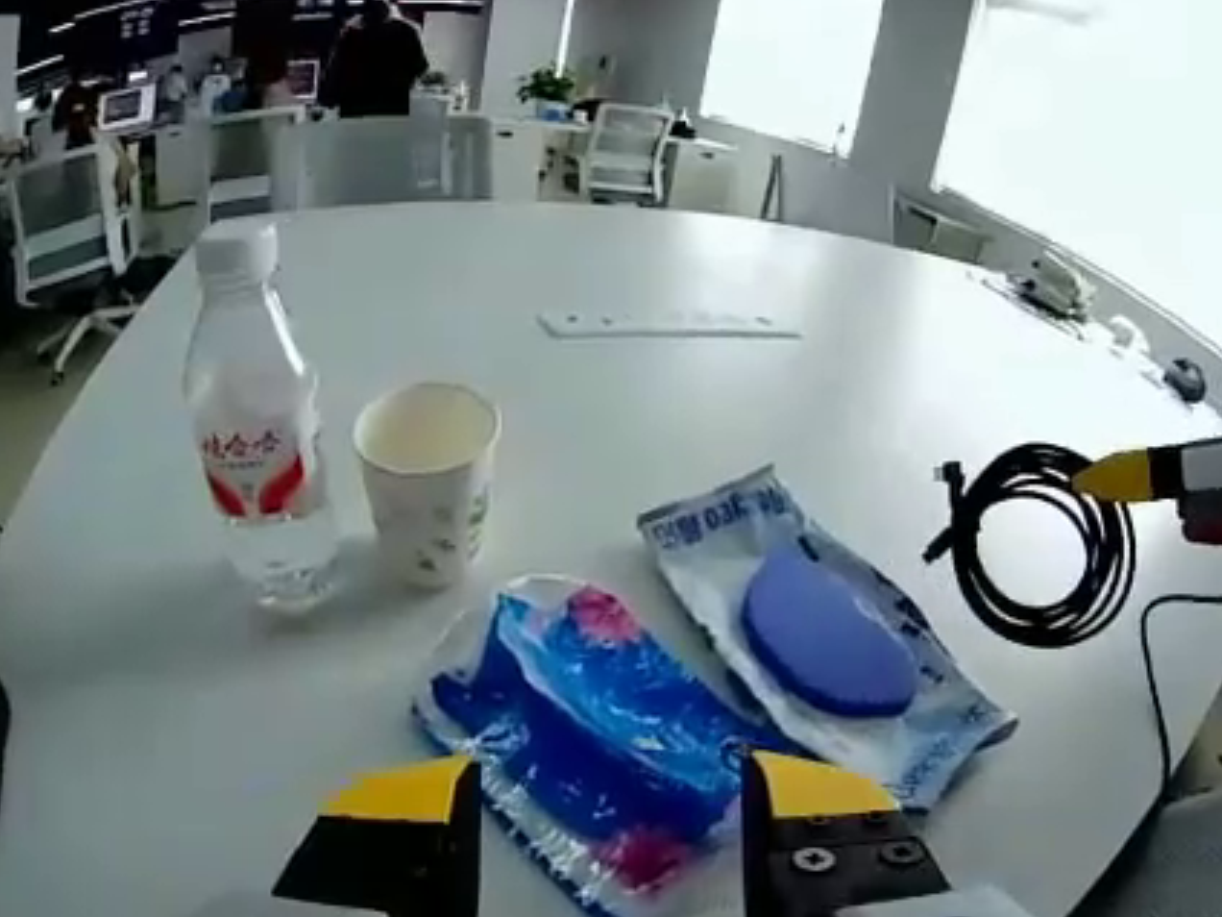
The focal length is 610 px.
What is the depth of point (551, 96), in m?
3.112
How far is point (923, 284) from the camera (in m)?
1.061
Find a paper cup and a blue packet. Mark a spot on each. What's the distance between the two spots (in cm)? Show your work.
Paper cup: at (425, 436), depth ≈ 29.2 cm
Blue packet: at (603, 745), depth ≈ 21.3 cm
Gap across the image ≈ 15.1 cm
Depth gap = 29.2 - 21.3 = 7.9 cm
Total distance = √(gap across the image² + depth gap²) = √(15.1² + 7.9²) = 17.0 cm
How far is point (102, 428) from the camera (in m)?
0.344
